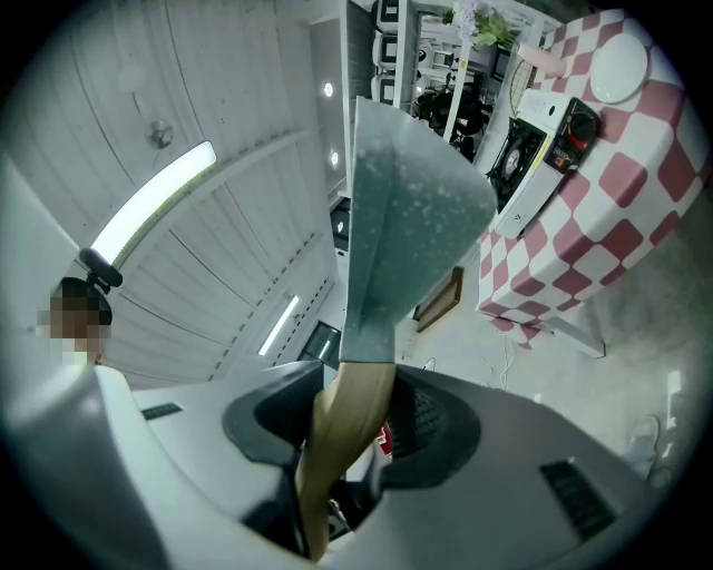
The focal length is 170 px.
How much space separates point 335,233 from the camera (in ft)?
17.430

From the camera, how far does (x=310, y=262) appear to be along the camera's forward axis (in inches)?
139.45

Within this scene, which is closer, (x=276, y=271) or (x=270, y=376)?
(x=270, y=376)

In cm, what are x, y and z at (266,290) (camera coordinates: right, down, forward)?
(-149.5, 9.3, 262.4)

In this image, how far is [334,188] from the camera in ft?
14.884

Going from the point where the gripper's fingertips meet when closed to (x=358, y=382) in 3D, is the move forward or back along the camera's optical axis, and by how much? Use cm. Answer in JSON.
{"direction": "back", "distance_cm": 3.8}

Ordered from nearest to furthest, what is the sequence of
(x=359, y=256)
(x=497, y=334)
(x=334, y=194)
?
(x=359, y=256), (x=497, y=334), (x=334, y=194)

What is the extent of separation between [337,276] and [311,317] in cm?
141.0

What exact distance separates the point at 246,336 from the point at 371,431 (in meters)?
3.003

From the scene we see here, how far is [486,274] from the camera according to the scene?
1.500ft

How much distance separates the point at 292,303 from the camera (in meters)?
2.959

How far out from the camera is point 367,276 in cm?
6.7

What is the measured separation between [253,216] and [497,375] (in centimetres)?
299.9

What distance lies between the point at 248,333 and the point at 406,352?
3.201 metres

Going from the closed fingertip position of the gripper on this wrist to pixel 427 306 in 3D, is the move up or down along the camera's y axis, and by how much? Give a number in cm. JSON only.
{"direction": "down", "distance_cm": 45.8}

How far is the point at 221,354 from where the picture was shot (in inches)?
79.49

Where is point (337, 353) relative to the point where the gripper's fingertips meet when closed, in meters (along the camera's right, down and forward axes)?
(-0.490, 1.719, 4.024)

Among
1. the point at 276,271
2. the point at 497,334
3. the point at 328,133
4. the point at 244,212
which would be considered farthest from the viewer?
the point at 328,133

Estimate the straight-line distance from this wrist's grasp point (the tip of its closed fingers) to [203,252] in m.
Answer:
2.077

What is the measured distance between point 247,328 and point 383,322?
3.014m

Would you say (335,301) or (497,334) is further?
(335,301)

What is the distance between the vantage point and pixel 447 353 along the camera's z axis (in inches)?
81.57

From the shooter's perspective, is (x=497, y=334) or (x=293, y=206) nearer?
(x=497, y=334)

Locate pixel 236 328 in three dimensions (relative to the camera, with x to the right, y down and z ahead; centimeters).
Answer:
(-182.8, 68.2, 222.3)

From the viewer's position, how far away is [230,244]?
5.511 feet

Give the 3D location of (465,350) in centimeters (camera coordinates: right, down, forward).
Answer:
(126.0, 76.3, 168.8)

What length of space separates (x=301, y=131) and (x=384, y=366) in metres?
2.692
